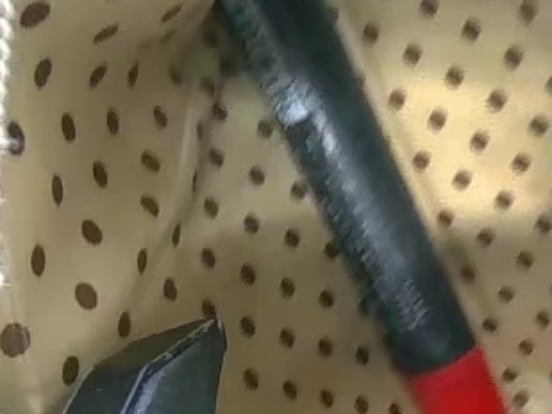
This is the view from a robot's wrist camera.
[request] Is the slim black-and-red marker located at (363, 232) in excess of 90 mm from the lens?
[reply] Yes.
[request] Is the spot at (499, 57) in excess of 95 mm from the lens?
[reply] Yes.
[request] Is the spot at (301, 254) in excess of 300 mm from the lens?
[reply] No.
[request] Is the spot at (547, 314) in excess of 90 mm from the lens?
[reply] Yes.
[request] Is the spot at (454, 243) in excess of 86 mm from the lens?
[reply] Yes.
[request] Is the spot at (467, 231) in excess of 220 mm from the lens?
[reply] No.
